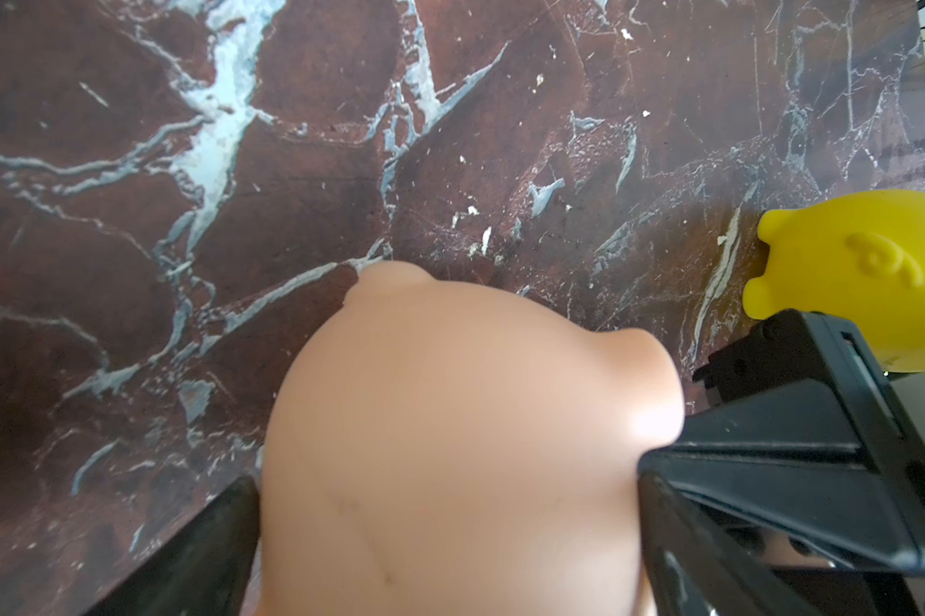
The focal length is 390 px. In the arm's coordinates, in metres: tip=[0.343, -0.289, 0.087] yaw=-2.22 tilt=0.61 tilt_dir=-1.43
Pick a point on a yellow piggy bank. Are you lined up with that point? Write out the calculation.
Yellow piggy bank: pixel (880, 258)
Spot straight below the gripper: (444, 488)
Offset right in the picture ≈ 0.245 m
Offset up in the picture ≈ 0.051 m
Picture right, in the arm's axes = (cos(yaw), sin(yaw)) = (cos(-2.22), sin(-2.22)) = (-0.605, -0.797)
Picture up, in the arm's axes = (-sin(yaw), cos(yaw)) = (0.797, -0.605)
Move = offset right × picture right + offset up × picture up = 0.245 × (-0.605, -0.797) + 0.051 × (0.797, -0.605) = (-0.108, -0.226) m
Goal = tip + move = (0.343, -0.289) + (-0.108, -0.226) = (0.235, -0.515) m
Distance to move = √((-0.108)² + (-0.226)²) = 0.250 m
Lined up (within 0.02 m)? 0.250 ≥ 0.02, so no
